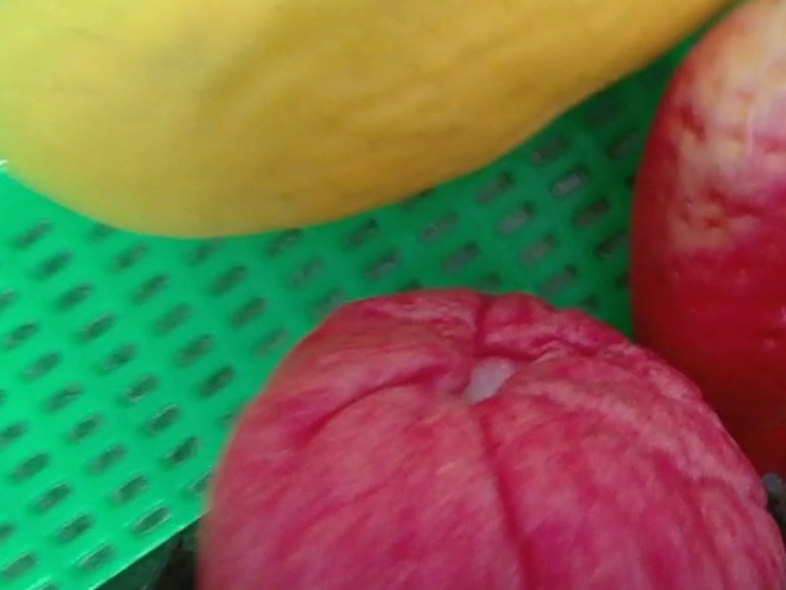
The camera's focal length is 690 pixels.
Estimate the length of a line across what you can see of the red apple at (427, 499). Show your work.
True span ≈ 6.1 cm
Edge pixels: (212, 499), (765, 499)
Apparent span = 765 - 212 = 553 px
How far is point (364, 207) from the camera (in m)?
0.093
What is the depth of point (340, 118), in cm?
7.7
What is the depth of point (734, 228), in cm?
8.3
